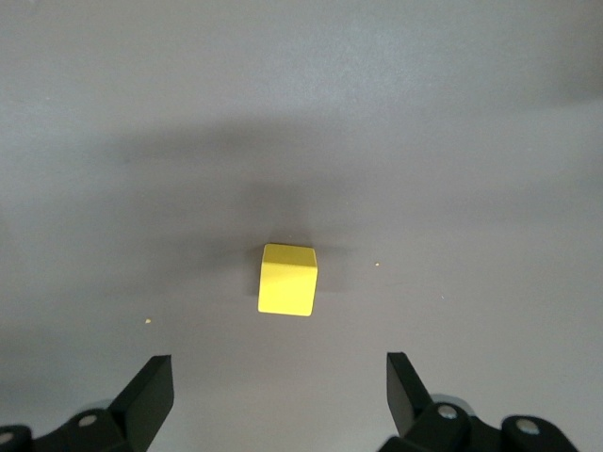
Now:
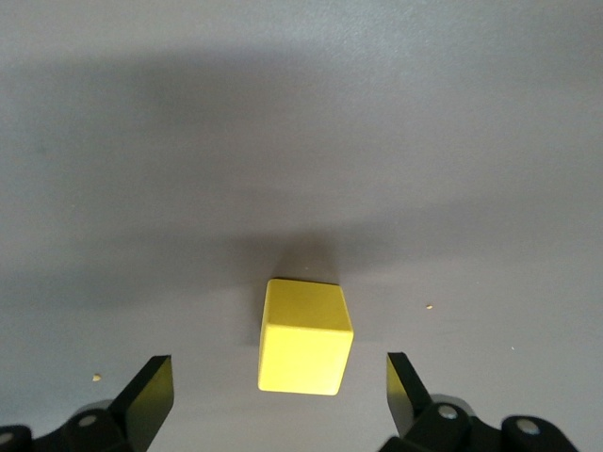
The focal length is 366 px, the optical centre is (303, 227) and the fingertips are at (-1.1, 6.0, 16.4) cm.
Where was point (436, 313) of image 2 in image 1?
[383, 269]
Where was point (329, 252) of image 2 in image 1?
[306, 225]
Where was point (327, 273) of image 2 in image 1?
[304, 239]
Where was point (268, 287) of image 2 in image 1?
[264, 247]
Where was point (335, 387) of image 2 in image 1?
[308, 309]
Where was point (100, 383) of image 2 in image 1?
[150, 325]
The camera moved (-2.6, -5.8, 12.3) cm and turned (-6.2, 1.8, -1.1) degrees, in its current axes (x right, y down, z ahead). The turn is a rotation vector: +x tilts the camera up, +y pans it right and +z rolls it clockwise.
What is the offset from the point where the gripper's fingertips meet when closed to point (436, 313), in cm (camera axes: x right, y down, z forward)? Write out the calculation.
Same point in image 1: (383, 269)
Lens distortion: small
Corrected for the turn = (383, 269) rotated by (6.2, -1.8, 1.1) degrees = (370, 230)
Parallax in y = 230 - 313 = -83 px
Pixels from centre = 230 - 227 = 3 px
Depth = (focal length · move down - pixels from centre · move ahead) / parallax = (366 · (-5.8) - 3 · 12.3) / (-83) = (-2122.8 - 36.9) / (-83) = -2159.7 / (-83) = 26.0 cm
Right of the camera = (x - centre x) · depth / focal length = (436 - 303) · 26.0 / 366 = 9.4 cm
Down from the camera = (y - centre y) · depth / focal length = (313 - 227) · 26.0 / 366 = 6.1 cm
Offset = (right, down, depth) - fingertips = (9.4, 6.1, 26.0) - (-1.1, 6.0, 16.4) = (10.5, 0.1, 9.6) cm
Between the fingers? no
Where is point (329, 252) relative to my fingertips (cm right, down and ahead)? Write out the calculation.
Same point in image 1: (306, 225)
Lens distortion: small
Corrected for the turn = (306, 225) rotated by (6.2, -1.8, 1.1) degrees = (295, 185)
Parallax in y = 185 - 252 = -67 px
Pixels from centre = 185 - 227 = -42 px
Depth = (focal length · move down - pixels from centre · move ahead) / parallax = (366 · (-5.8) - (-42) · 12.3) / (-67) = (-2122.8 - (-516.6)) / (-67) = -1606.2 / (-67) = 24.0 cm
Right of the camera = (x - centre x) · depth / focal length = (329 - 303) · 24.0 / 366 = 1.7 cm
Down from the camera = (y - centre y) · depth / focal length = (252 - 227) · 24.0 / 366 = 1.6 cm
Offset = (right, down, depth) - fingertips = (1.7, 1.6, 24.0) - (-1.1, 6.0, 16.4) = (2.8, -4.4, 7.6) cm
Between the fingers? no
